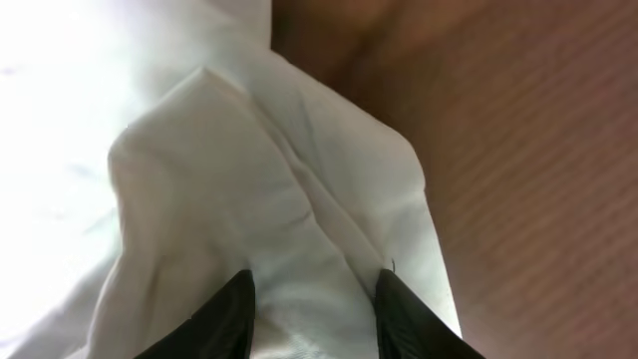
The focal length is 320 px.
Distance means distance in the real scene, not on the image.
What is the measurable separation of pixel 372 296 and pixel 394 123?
0.167 feet

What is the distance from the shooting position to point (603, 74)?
0.094 meters

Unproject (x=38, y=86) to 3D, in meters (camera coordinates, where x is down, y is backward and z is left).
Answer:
(-0.029, -0.099, 0.086)

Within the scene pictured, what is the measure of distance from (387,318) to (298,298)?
2.7cm

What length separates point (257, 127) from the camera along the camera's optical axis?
0.306 ft

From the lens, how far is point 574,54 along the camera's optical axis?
93 mm

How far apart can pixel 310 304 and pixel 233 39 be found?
0.079 metres

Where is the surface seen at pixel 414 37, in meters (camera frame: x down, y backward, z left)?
(-0.041, -0.093, -0.028)

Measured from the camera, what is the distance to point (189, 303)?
0.099 m

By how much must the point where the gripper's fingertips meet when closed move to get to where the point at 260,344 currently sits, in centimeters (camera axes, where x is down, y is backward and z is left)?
(1.5, -0.2, 1.6)

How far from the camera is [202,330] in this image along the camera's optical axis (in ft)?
0.201

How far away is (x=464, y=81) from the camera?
9.4 centimetres

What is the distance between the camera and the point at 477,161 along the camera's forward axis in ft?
0.314

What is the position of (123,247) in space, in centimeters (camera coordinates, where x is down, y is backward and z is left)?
(2.1, -9.9, 5.9)

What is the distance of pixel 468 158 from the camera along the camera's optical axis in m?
0.096

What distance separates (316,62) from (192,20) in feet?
0.122

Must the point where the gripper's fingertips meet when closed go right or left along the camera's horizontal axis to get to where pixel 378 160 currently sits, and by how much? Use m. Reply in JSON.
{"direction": "right", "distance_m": 0.018}

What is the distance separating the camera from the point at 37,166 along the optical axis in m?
0.103

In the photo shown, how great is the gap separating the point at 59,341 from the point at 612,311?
0.175 metres

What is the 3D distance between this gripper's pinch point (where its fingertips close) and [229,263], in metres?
0.027
